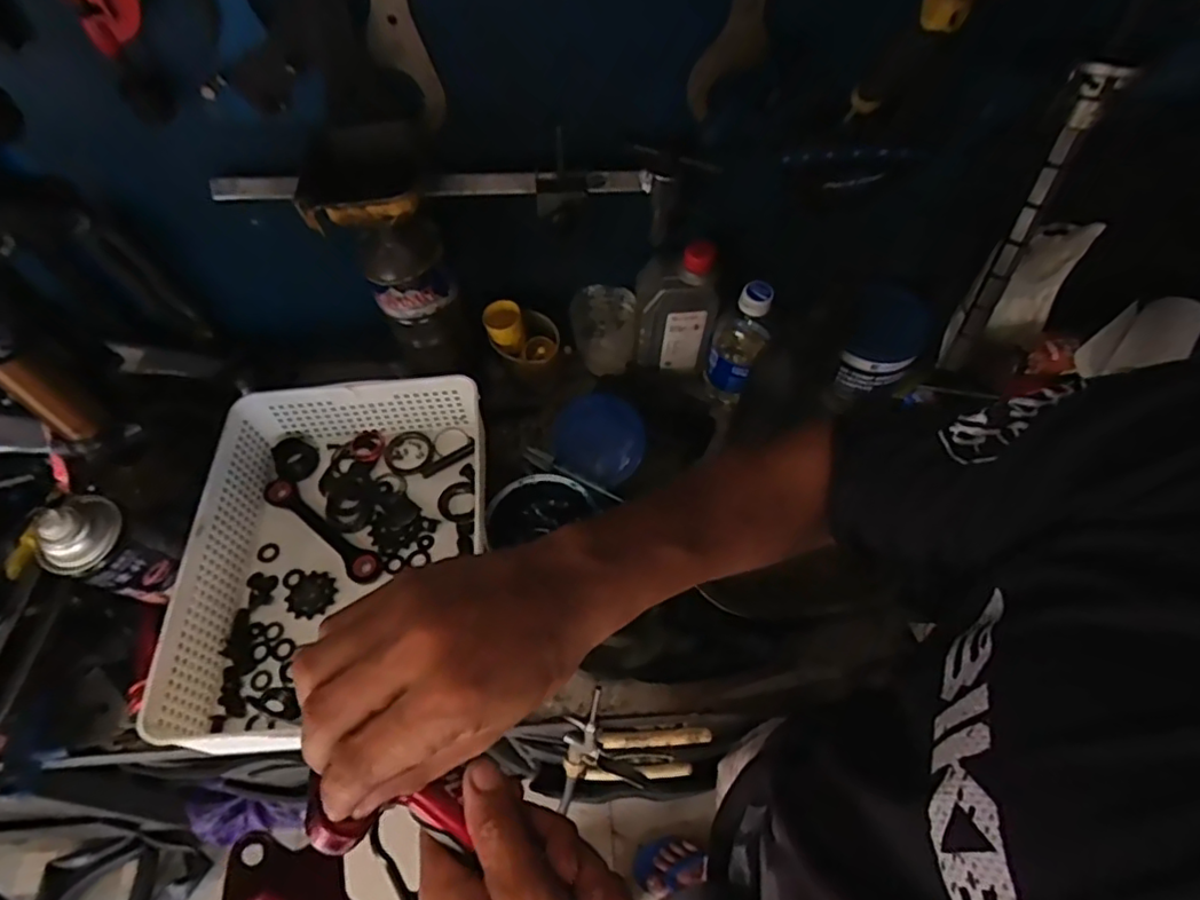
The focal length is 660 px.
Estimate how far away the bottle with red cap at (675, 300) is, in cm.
69.4
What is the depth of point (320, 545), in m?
0.567
